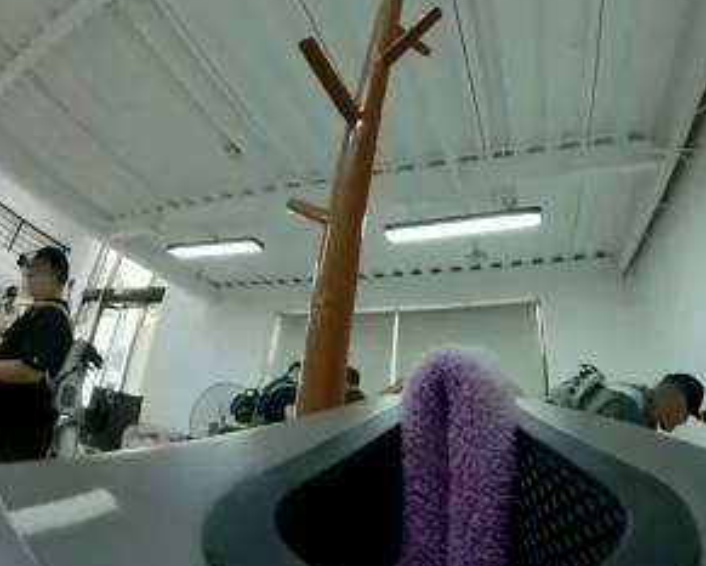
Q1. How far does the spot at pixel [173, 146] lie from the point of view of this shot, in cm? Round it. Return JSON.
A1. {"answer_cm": 276}

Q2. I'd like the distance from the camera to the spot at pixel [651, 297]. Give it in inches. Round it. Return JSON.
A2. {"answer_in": 105}

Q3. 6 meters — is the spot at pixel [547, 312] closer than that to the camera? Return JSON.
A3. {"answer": true}

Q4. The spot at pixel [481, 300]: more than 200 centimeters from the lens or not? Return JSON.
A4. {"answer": true}

